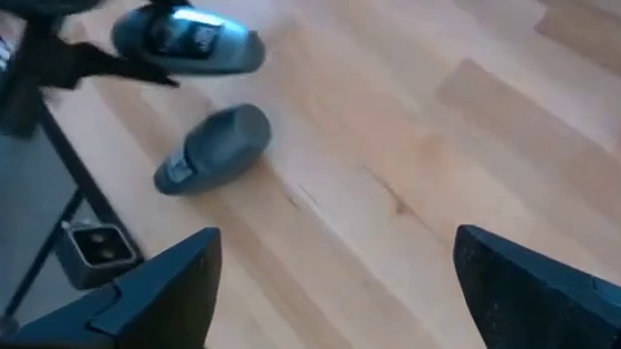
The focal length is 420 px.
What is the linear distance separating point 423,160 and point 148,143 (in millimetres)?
240

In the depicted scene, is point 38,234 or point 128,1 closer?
point 128,1

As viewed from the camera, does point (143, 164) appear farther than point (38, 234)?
No

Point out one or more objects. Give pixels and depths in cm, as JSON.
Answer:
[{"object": "held bottle", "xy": [187, 40], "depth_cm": 25.2}, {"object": "planks", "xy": [329, 161], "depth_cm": 28.3}]

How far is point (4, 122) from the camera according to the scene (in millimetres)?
214

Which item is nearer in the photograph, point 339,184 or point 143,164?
point 339,184

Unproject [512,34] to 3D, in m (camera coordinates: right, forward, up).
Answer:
(0.113, 0.235, 0.078)

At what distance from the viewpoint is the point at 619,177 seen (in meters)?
0.207

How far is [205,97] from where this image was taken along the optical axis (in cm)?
34.1

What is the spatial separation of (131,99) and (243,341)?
23.6 centimetres

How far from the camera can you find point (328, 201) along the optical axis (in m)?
0.281

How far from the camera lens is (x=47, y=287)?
6.112 feet

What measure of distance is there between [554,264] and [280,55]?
10.22 inches

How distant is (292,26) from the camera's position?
1.004 ft

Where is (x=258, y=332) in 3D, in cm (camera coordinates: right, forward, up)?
(-3.7, 29.9, -11.3)

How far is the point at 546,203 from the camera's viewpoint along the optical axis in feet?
0.724

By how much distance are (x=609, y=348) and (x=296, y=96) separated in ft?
0.847

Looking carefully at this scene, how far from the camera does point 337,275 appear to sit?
0.897ft
